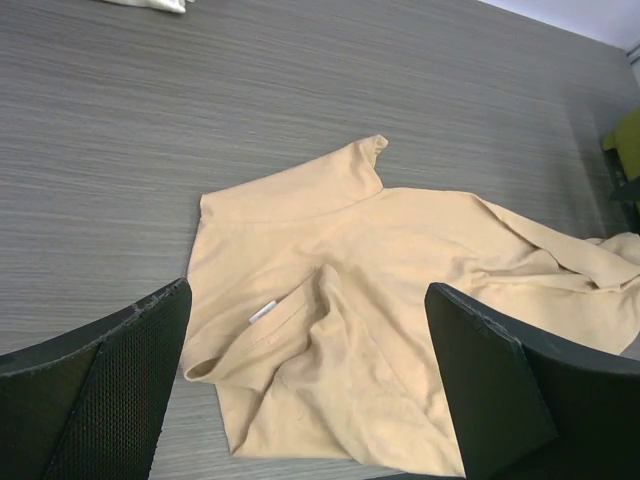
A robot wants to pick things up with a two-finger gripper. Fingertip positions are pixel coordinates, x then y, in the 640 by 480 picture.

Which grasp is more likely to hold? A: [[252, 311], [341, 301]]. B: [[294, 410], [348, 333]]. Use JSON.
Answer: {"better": "B", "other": "slips"}

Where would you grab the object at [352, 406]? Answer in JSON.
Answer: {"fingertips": [[265, 392], [357, 369]]}

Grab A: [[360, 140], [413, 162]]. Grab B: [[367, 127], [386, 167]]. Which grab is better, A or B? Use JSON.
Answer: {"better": "B", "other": "slips"}

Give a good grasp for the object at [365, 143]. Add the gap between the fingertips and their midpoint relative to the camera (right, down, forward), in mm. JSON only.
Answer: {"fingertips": [[345, 148], [382, 162]], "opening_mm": 50, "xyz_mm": [51, -103, 465]}

